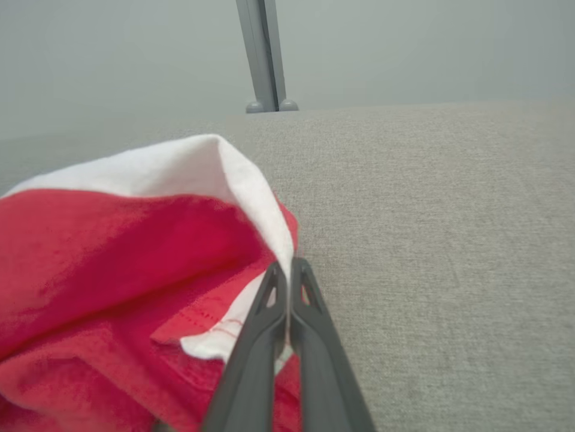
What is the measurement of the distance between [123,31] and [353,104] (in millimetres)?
466

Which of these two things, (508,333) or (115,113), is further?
(115,113)

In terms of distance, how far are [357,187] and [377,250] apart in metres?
0.059

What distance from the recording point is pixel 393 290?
15.0 centimetres

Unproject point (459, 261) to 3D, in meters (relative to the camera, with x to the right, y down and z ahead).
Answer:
(0.093, 0.025, 0.159)

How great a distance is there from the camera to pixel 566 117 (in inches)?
10.30

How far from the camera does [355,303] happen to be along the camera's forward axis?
0.146 m

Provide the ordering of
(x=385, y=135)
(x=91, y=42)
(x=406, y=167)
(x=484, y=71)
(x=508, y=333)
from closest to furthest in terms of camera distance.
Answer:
(x=508, y=333) < (x=406, y=167) < (x=385, y=135) < (x=484, y=71) < (x=91, y=42)

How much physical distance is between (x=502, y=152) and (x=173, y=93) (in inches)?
24.75

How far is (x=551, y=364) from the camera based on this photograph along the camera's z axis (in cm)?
11.9

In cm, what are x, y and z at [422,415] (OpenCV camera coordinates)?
(5.3, 7.8, 11.0)

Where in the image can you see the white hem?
(236, 179)

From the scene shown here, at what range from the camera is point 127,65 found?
62.2cm

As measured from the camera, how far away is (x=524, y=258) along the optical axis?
6.19 inches

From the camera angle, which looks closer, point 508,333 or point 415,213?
point 508,333

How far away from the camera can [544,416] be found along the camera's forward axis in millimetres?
106

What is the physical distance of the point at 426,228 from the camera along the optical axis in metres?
0.178

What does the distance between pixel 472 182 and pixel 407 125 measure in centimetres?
9.2
